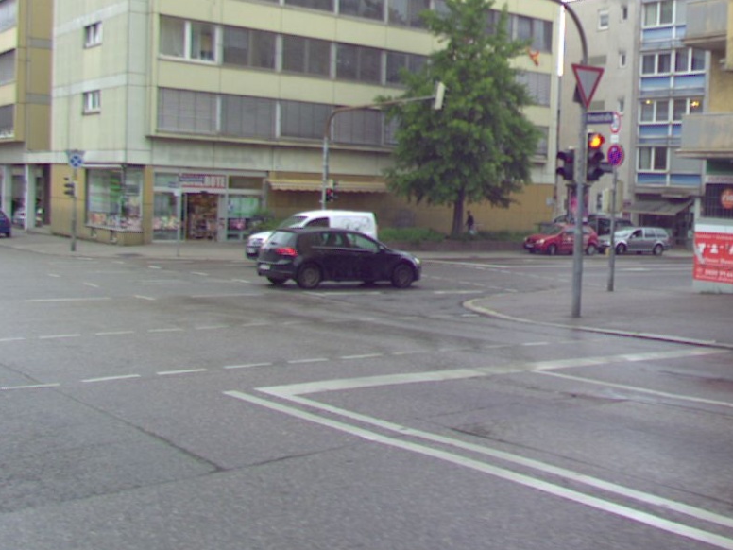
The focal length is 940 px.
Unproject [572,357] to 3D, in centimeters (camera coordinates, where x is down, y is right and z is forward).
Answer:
(98, 248, 1115)

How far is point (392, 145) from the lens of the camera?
157 ft

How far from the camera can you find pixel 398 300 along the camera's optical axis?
823 inches

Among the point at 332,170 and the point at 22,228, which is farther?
the point at 22,228

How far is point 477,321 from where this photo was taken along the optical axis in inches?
649

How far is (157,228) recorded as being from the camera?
140 feet

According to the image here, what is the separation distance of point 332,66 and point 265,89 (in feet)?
12.2

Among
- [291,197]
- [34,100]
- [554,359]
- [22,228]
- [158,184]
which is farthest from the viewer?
[22,228]

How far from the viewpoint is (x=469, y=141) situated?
41.3 meters

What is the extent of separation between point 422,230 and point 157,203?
13597 millimetres

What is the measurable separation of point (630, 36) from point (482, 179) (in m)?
19.7

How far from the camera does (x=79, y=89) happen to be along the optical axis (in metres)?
46.8

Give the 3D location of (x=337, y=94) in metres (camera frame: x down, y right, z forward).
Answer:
(-8.46, -1.26, 45.87)

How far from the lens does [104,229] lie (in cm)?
4446

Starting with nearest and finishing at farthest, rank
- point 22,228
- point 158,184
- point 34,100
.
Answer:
point 158,184
point 34,100
point 22,228

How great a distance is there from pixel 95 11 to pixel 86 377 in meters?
38.1

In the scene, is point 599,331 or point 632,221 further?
point 632,221

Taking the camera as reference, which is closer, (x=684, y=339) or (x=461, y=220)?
(x=684, y=339)

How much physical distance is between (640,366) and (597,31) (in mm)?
51295

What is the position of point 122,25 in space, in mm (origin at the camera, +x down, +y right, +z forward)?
(-10228, -10031, 41718)

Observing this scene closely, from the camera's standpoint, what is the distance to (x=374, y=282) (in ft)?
78.2

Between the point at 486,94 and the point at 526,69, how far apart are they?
1122 cm

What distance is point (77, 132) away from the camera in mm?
47407
